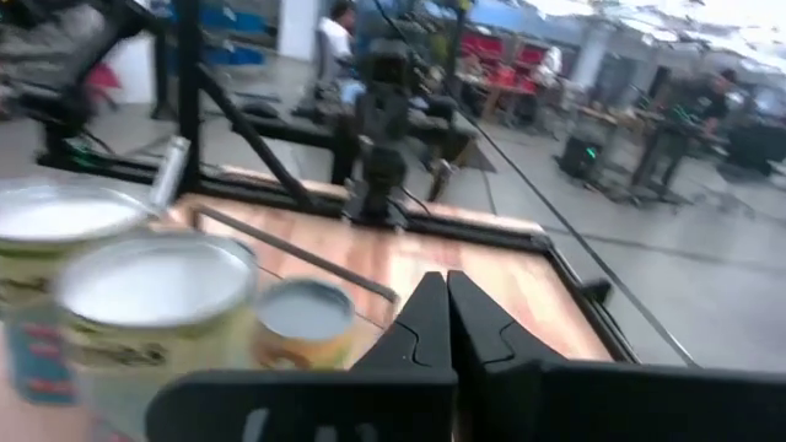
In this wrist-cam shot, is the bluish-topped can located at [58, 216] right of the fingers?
Nope
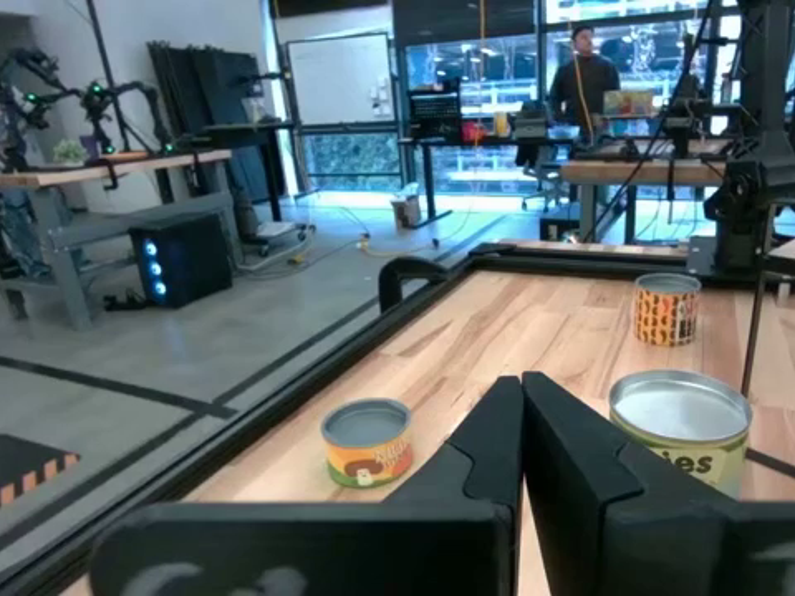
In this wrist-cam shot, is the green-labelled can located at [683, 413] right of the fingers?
Yep
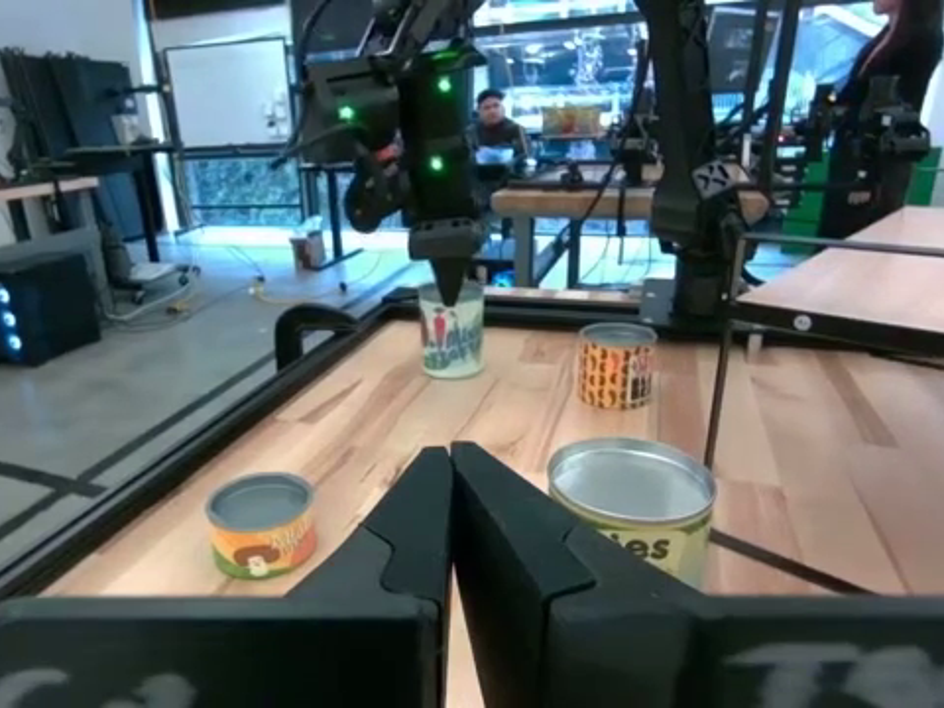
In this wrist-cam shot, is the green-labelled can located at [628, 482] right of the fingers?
Yep
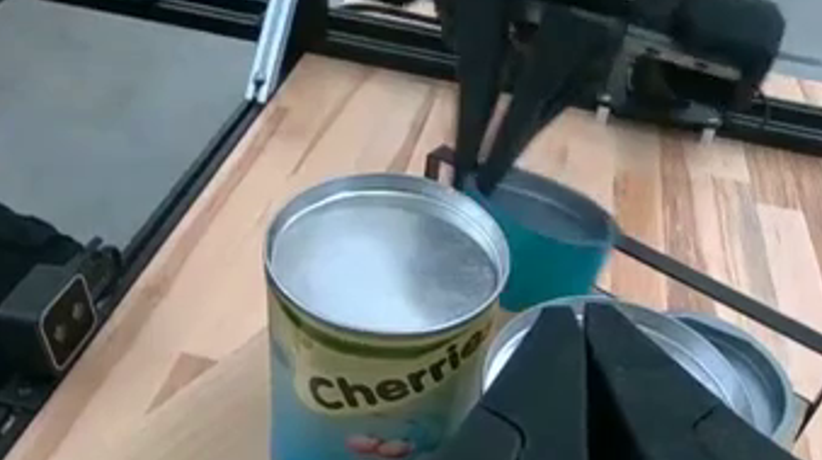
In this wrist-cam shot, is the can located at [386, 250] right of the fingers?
Nope
